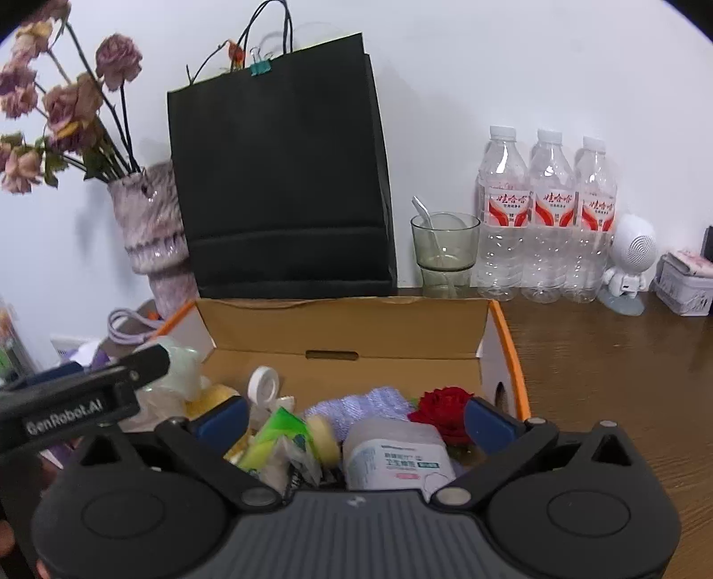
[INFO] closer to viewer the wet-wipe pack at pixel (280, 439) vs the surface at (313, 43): wet-wipe pack at pixel (280, 439)
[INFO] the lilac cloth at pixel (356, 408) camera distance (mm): 263
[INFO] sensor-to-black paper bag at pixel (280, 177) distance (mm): 317
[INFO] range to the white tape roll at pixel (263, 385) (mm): 278
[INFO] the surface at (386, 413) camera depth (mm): 259
